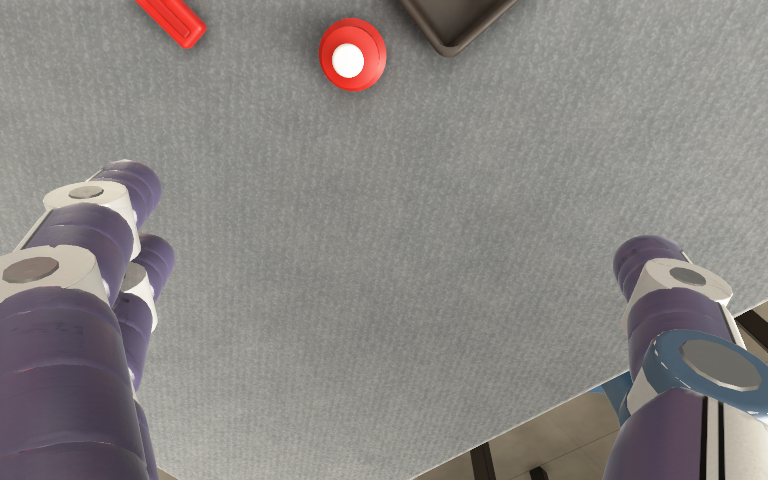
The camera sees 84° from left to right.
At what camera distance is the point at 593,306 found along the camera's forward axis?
1.444ft

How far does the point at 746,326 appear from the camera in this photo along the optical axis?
4.150 ft

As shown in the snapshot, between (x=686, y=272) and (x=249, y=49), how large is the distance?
1.080 ft

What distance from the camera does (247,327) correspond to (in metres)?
0.466

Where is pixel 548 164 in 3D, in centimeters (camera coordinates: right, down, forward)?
(14.2, -6.5, 37.1)

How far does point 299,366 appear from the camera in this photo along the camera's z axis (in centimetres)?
49.2

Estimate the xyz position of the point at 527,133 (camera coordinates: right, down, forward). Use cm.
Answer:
(12.0, -8.9, 35.8)

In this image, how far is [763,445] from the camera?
62 mm

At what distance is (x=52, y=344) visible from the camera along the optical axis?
55 mm

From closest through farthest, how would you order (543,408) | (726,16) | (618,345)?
(726,16) < (618,345) < (543,408)

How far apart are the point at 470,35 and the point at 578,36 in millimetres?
87

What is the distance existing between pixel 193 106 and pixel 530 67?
27.3 cm

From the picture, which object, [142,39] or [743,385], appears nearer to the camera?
[743,385]

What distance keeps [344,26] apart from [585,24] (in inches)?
7.04

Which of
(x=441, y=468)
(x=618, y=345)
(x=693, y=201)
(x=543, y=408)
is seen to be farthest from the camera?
(x=441, y=468)

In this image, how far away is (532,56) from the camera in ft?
1.084

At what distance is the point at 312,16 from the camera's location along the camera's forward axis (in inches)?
12.66

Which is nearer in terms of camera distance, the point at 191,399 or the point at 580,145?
the point at 580,145

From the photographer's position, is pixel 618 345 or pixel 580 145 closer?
pixel 580 145

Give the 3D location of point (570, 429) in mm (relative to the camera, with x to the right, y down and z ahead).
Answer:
(700, 711, 1614)

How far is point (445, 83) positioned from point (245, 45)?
6.23 inches

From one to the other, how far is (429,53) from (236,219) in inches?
8.89

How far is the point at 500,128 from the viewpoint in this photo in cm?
35.7
